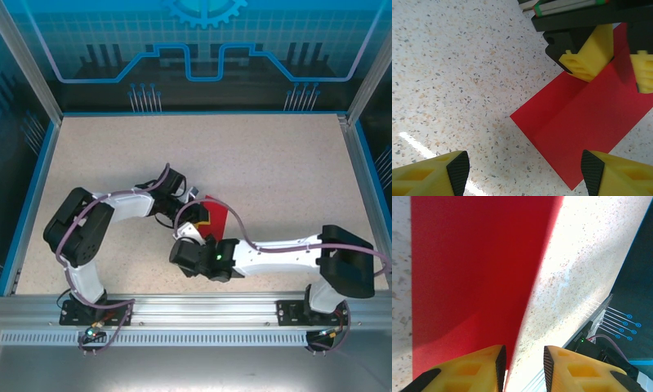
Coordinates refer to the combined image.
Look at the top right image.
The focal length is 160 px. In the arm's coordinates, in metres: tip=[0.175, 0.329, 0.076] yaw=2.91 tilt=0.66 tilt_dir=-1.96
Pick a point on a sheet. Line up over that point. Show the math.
Sheet: pixel (583, 122)
Where the gripper would land: (517, 147)
Gap right in the image ≈ 0.068 m
Gap up in the image ≈ 0.023 m
Image right, in the arm's axes = (cos(yaw), sin(yaw)) = (cos(2.91), sin(2.91)) = (-0.973, 0.230)
Image up, in the arm's axes = (-sin(yaw), cos(yaw)) = (-0.230, -0.973)
Move = gap right × image right + gap up × image up = 0.068 × (-0.973, 0.230) + 0.023 × (-0.230, -0.973) = (-0.071, -0.007) m
New position = tip + move = (0.175, 0.329) + (-0.071, -0.007) = (0.104, 0.322) m
Length of the move = √((-0.071)² + (-0.007)²) = 0.071 m
Lined up already (within 0.02 m)? 0.071 ≥ 0.02, so no
